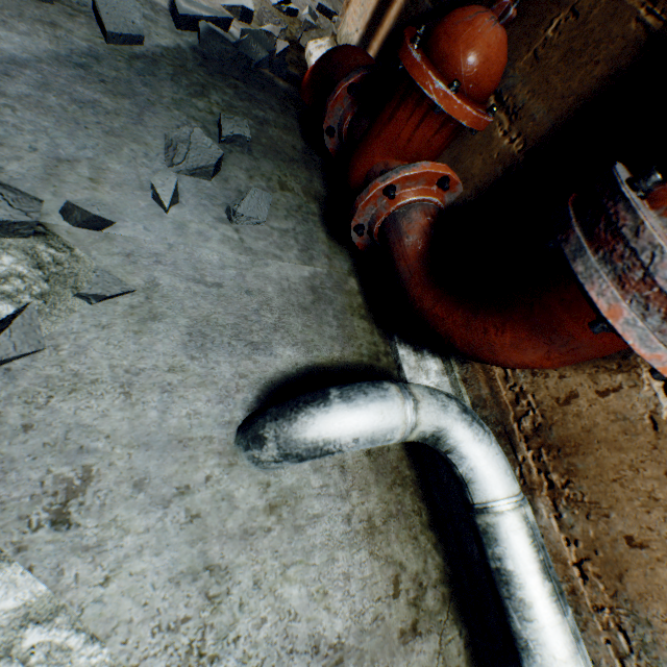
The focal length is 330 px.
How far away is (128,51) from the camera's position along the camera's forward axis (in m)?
1.22

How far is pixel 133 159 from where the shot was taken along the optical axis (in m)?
1.02

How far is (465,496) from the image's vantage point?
0.83m

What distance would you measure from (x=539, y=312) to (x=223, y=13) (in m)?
2.12

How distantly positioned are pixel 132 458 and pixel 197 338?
12.2 inches

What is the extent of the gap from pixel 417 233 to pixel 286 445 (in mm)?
699

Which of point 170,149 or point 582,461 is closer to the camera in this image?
point 582,461

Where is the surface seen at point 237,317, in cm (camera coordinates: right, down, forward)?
(-27, -5, 95)

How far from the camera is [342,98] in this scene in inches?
48.3

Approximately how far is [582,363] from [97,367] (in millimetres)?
1091

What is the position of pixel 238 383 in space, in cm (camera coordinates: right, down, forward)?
(-25, 13, 87)

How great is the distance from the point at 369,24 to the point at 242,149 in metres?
0.94

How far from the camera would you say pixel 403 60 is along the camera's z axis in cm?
92

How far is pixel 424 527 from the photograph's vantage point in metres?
0.94

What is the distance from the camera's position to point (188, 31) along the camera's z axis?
1463 mm

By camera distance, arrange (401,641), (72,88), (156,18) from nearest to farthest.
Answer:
(401,641) < (72,88) < (156,18)

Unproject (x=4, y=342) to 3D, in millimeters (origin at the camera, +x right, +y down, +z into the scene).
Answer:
(-590, 16, 599)

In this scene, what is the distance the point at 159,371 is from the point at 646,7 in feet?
4.34

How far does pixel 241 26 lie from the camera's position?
5.64 ft

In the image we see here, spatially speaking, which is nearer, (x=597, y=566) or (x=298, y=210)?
(x=597, y=566)

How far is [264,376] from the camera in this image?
91 centimetres

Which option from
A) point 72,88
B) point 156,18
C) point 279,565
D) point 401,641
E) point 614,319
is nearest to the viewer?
point 614,319
